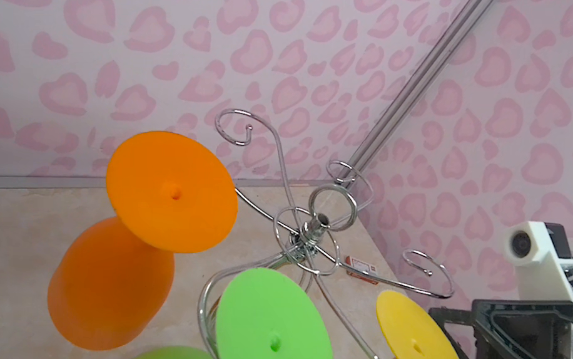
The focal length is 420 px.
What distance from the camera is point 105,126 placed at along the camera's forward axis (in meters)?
0.64

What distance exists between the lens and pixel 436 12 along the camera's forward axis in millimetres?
801

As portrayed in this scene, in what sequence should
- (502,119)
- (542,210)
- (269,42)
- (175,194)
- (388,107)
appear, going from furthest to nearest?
(388,107) → (502,119) → (542,210) → (269,42) → (175,194)

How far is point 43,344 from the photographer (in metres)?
0.48

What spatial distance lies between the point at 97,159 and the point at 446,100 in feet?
2.21

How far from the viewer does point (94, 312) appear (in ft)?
0.97

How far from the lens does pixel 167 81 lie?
0.64 meters

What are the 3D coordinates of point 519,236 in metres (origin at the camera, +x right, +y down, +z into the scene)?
(0.201, 0.046, 0.345)

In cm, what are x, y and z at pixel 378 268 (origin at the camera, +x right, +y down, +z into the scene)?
(19.6, 17.8, 86.9)

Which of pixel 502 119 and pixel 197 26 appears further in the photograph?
pixel 502 119

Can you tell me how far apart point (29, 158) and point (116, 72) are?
170mm

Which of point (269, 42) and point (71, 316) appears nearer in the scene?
point (71, 316)

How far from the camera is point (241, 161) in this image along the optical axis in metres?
0.84

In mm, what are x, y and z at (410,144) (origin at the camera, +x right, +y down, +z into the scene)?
(285, -73, 942)

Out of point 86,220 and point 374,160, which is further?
point 374,160

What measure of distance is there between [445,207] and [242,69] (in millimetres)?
503

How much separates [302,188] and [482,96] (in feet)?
1.36

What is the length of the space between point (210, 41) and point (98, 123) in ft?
0.64

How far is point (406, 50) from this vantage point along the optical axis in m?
0.84

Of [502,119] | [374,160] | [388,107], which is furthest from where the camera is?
[374,160]

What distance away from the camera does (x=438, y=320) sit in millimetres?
307

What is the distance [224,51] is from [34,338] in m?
0.42

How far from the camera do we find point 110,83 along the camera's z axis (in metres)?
0.60
